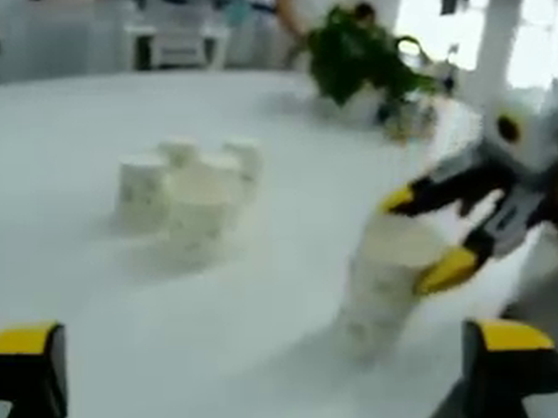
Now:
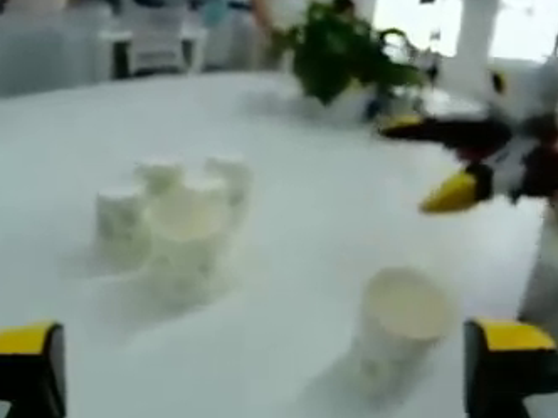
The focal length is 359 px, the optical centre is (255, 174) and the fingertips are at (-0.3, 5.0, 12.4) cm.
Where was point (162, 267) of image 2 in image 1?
[176, 231]
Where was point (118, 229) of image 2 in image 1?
[139, 192]
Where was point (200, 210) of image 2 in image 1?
[215, 181]
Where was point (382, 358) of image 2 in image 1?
[367, 321]
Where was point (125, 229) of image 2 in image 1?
[145, 193]
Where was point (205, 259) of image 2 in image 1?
[217, 225]
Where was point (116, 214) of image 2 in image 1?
[139, 180]
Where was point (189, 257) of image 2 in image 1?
[202, 222]
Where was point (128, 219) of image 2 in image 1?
[149, 185]
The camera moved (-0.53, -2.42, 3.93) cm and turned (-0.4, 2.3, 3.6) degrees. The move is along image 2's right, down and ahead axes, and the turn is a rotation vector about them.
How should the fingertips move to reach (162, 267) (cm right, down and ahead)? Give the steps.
Match in image 1: (176, 231)
Lens distortion: too large to triangulate
Estimated depth ≈ 30.0 cm
Right of the camera ≈ -8.2 cm
Down from the camera ≈ 8.2 cm
From the fingertips = (right, down, depth) - fingertips = (-8.2, 8.2, 30.0) - (-0.3, 5.0, 12.4) = (-7.9, 3.2, 17.6) cm
Is that point where the fingertips would close? no
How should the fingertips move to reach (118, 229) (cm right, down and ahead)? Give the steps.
Match in image 1: (139, 192)
Lens distortion: too large to triangulate
Estimated depth ≈ 32.7 cm
Right of the camera ≈ -13.3 cm
Down from the camera ≈ 5.3 cm
From the fingertips = (right, down, depth) - fingertips = (-13.3, 5.3, 32.7) - (-0.3, 5.0, 12.4) = (-13.0, 0.3, 20.3) cm
Is that point where the fingertips would close? no
